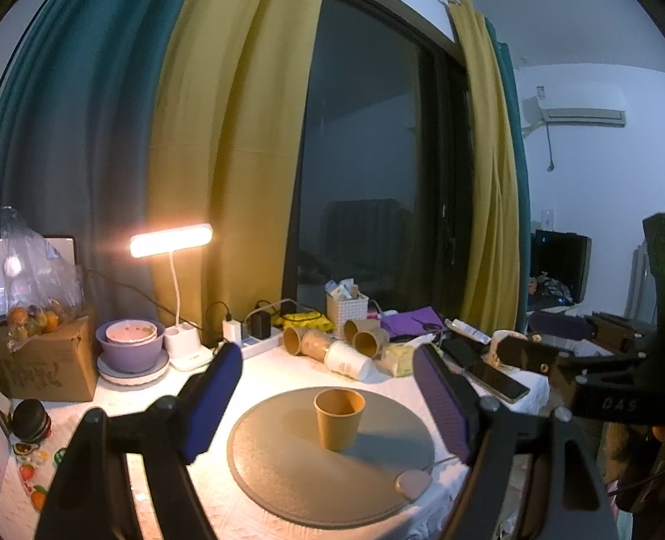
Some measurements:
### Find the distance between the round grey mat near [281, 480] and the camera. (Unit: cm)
Somewhere near 28.0 cm.

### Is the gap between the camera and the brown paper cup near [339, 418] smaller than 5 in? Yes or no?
No

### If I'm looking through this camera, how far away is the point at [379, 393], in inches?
It's 20.6 in away.

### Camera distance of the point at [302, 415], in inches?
Approximately 17.0 in.

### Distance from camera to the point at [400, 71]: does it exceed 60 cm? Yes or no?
Yes

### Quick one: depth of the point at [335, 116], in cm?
That's 88.5 cm.

